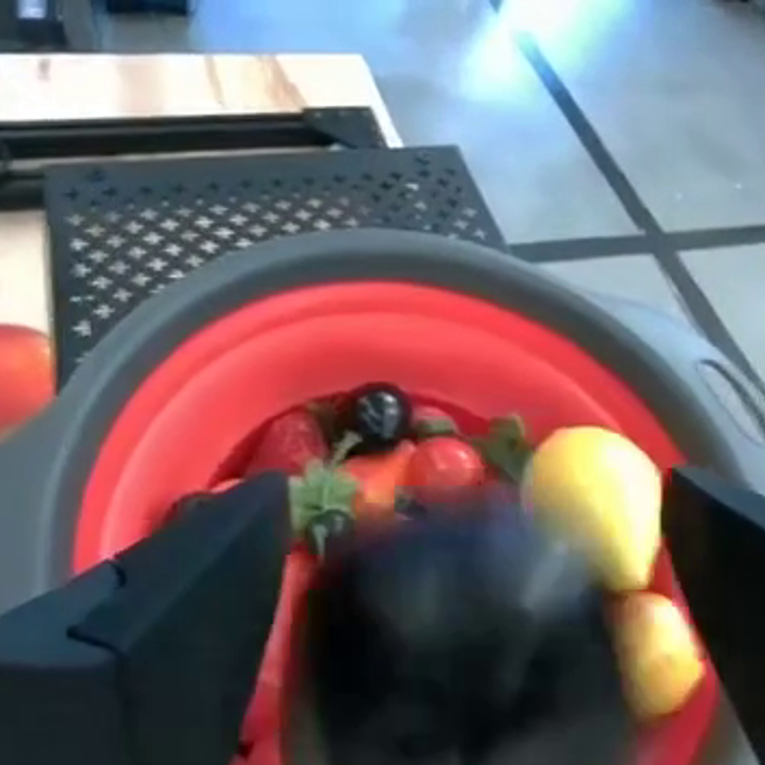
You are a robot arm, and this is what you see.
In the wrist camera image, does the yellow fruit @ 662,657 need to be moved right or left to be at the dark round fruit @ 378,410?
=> left
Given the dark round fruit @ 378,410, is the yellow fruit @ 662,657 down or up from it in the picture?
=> down
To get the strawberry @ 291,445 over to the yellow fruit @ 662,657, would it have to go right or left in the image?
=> right
